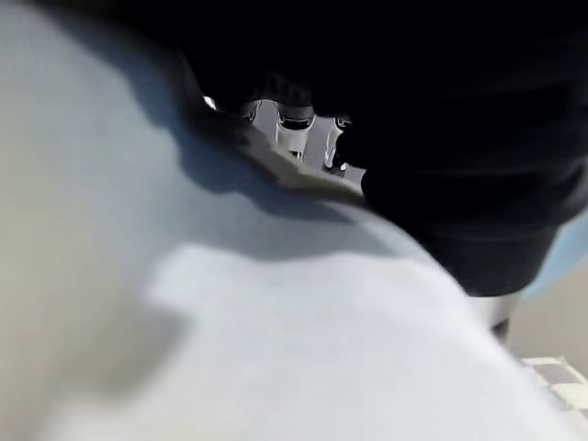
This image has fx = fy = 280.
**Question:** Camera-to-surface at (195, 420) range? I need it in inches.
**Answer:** roughly 1.4 in

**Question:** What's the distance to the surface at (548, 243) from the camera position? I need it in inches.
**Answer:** roughly 2.6 in

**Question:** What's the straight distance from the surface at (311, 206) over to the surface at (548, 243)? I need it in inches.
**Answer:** roughly 2.2 in

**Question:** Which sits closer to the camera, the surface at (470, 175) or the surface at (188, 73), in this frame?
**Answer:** the surface at (470, 175)

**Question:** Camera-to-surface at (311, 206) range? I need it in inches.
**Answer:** roughly 2.6 in

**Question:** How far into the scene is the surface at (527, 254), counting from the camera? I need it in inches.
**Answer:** roughly 2.6 in

